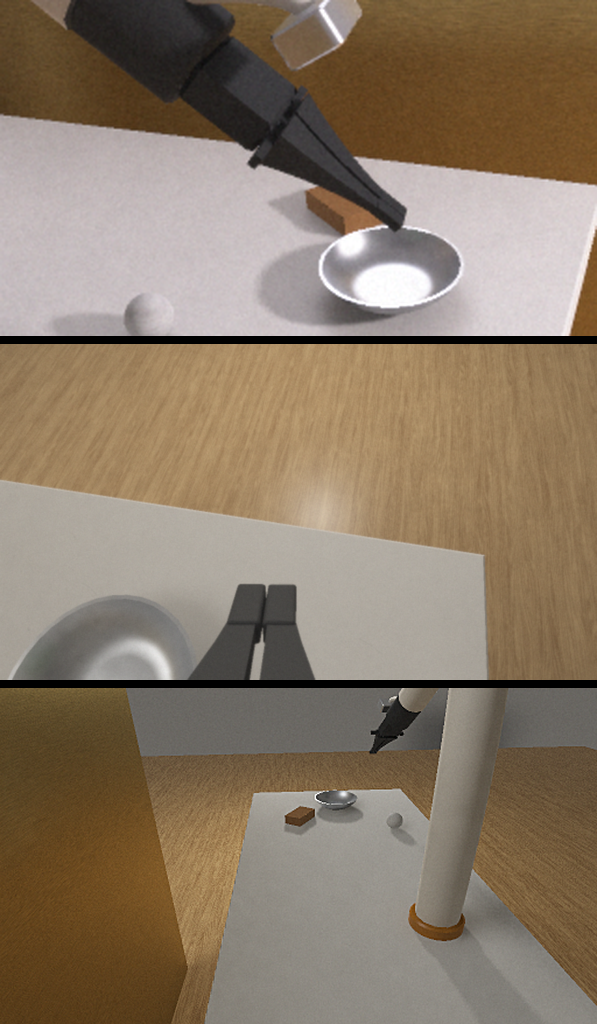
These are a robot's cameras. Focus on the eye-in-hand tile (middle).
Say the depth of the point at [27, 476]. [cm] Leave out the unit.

140

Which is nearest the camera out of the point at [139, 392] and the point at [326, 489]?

point at [326, 489]

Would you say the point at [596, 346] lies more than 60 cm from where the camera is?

yes

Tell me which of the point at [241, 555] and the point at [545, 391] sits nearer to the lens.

point at [241, 555]

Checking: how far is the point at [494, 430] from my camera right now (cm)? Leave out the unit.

134

